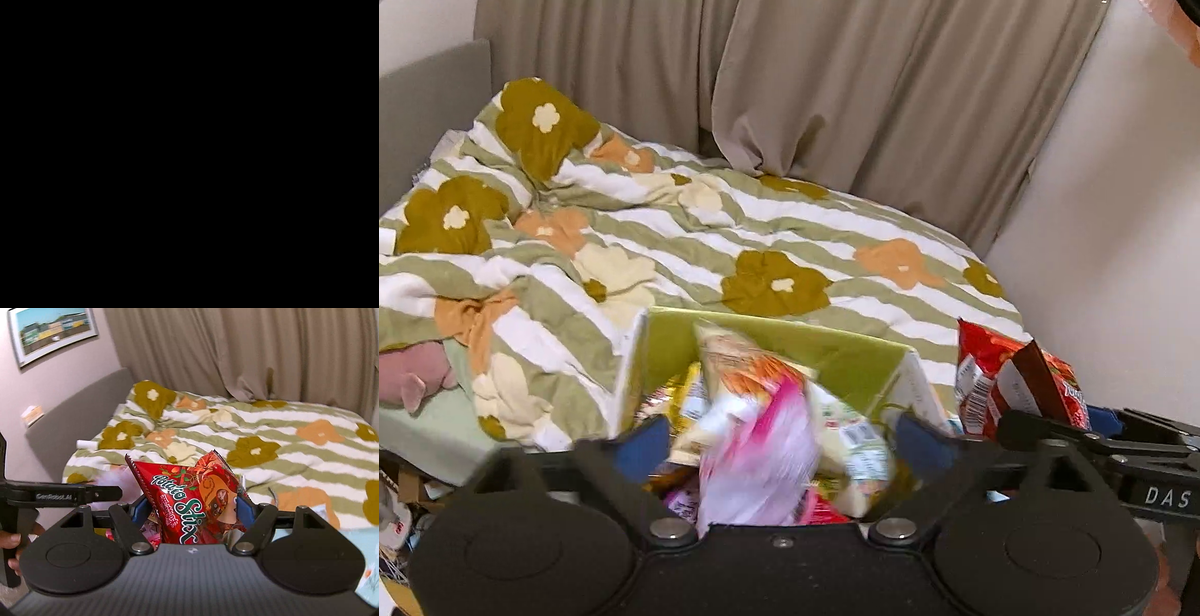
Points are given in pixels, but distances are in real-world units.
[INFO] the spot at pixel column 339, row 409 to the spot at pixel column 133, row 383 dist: 177.9 centimetres
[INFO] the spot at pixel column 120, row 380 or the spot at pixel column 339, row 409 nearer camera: the spot at pixel column 339, row 409
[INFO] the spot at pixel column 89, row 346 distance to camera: 108.5 centimetres
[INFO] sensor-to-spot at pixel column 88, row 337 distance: 102.8 centimetres
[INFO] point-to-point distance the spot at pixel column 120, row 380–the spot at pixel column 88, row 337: 51.9 centimetres
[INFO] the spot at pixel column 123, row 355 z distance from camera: 137.0 centimetres
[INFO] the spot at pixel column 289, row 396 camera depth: 111.8 centimetres
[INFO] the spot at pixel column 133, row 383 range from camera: 152.6 centimetres
